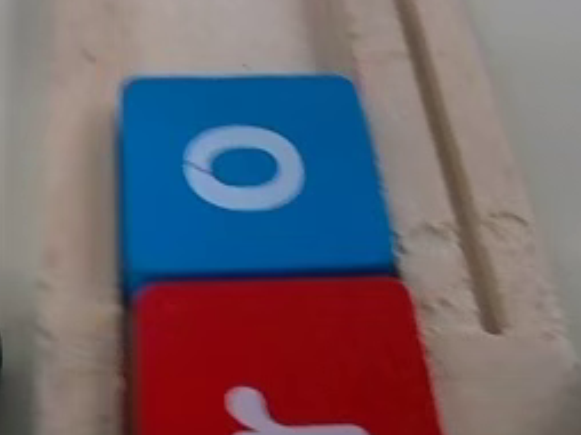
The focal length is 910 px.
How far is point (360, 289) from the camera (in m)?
0.097
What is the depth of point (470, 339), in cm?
10.3
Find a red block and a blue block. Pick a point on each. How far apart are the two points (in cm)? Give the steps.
Red block: pixel (284, 431), depth ≈ 8.7 cm
Blue block: pixel (250, 179), depth ≈ 10.3 cm
Difference in the image plane ≈ 2.7 cm
Depth difference = 10.3 − 8.7 = 1.6 cm
Distance = √(difference in the image plane² + depth difference²) = √(2.7² + 1.6²) = 3.1 cm
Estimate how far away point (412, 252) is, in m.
0.111
